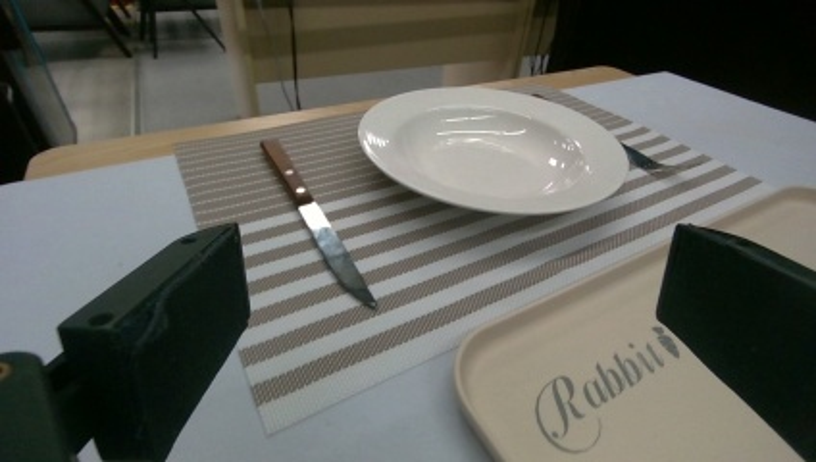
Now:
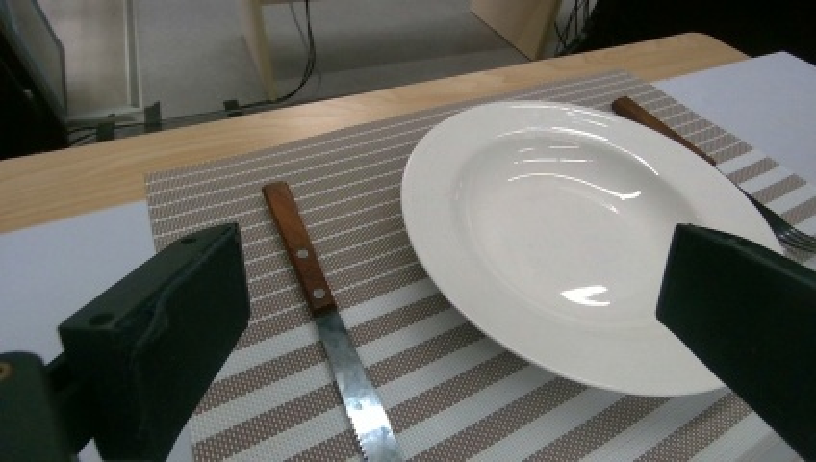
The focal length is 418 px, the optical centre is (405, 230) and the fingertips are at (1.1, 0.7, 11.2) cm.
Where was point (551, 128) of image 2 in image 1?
[470, 102]
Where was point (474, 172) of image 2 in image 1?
[413, 128]
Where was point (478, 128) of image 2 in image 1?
[413, 103]
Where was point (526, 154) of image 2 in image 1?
[453, 121]
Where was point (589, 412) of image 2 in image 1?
[502, 248]
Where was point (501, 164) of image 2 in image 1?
[433, 125]
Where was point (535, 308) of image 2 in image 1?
[462, 191]
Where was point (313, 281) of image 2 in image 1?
[296, 184]
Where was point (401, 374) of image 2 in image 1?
[362, 233]
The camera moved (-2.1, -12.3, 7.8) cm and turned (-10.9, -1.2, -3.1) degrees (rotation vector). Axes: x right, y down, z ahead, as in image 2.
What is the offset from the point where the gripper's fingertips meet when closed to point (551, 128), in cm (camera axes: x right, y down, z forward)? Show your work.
Match in image 1: (470, 102)
Lens distortion: small
Without the rotation = (470, 102) rotated by (10.9, 1.2, 3.1) degrees = (494, 12)
Parallax in y = 12 - 128 = -116 px
Pixels from centre = 12 - 230 = -218 px
Depth = (focal length × move down - pixels from centre × move ahead) / parallax = (418 × (-12.3) - (-218) × 7.8) / (-116) = (-5141.4 - (-1700.4)) / (-116) = -3441 / (-116) = 29.7 cm
Right of the camera = (x - centre x) × depth / focal length = (551 - 405) × 29.7 / 418 = 10.4 cm
Down from the camera = (y - centre y) × depth / focal length = (128 - 230) × 29.7 / 418 = -7.2 cm
From the fingertips = (right, down, depth) - fingertips = (10.4, -7.2, 29.7) - (1.1, 0.7, 11.2) = (9.3, -7.9, 18.5) cm
Is that point where the fingertips would close? no
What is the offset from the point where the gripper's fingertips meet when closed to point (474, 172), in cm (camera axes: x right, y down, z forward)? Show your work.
Match in image 1: (413, 128)
Lens distortion: small
Without the rotation = (413, 128) rotated by (10.9, 1.2, 3.1) degrees = (431, 39)
Parallax in y = 39 - 172 = -133 px
Pixels from centre = 39 - 230 = -191 px
Depth = (focal length × move down - pixels from centre × move ahead) / parallax = (418 × (-12.3) - (-191) × 7.8) / (-133) = (-5141.4 - (-1489.8)) / (-133) = -3651.6 / (-133) = 27.5 cm
Right of the camera = (x - centre x) × depth / focal length = (474 - 405) × 27.5 / 418 = 4.5 cm
Down from the camera = (y - centre y) × depth / focal length = (172 - 230) × 27.5 / 418 = -3.8 cm
From the fingertips = (right, down, depth) - fingertips = (4.5, -3.8, 27.5) - (1.1, 0.7, 11.2) = (3.4, -4.5, 16.3) cm
Is that point where the fingertips would close? no
